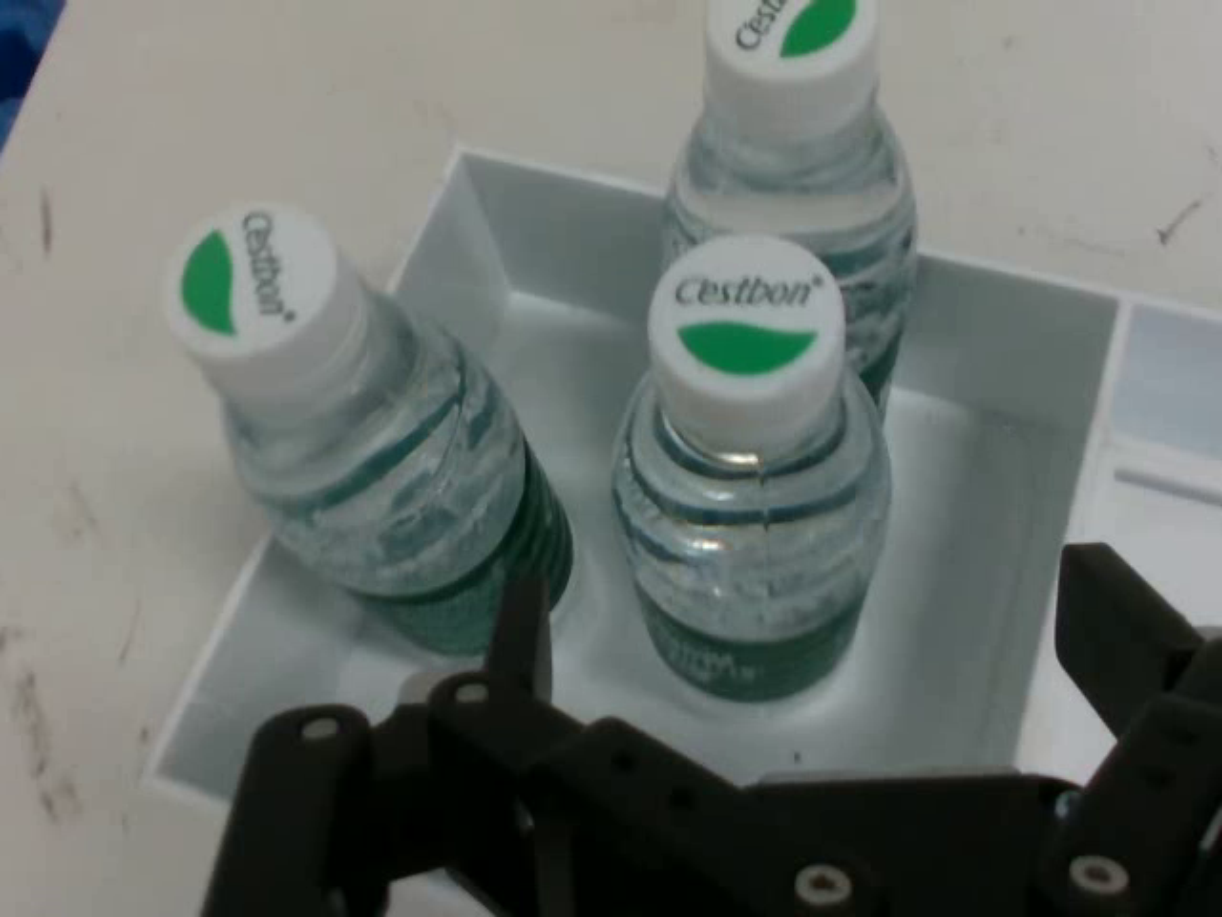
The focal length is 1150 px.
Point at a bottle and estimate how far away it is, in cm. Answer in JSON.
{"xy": [753, 467], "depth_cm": 20.6}
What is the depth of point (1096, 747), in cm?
32.1
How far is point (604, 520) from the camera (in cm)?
36.8
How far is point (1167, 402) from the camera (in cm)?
34.2
